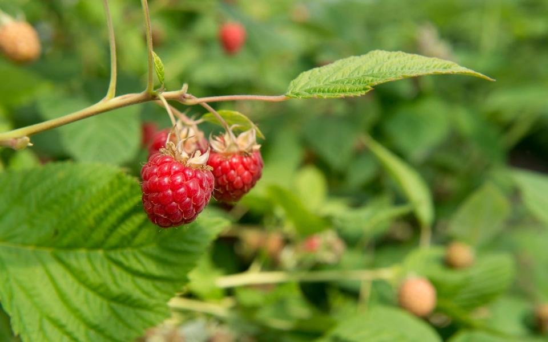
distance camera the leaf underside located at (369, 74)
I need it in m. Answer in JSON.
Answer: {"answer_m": 0.225}
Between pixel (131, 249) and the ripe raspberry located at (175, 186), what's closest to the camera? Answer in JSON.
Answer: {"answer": "ripe raspberry located at (175, 186)"}
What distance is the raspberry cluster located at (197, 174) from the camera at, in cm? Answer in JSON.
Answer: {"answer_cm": 23.0}
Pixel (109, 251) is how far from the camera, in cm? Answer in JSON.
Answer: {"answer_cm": 26.1}
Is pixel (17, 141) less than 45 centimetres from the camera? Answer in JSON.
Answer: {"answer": true}
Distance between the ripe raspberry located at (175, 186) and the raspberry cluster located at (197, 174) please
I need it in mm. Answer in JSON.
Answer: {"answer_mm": 10}
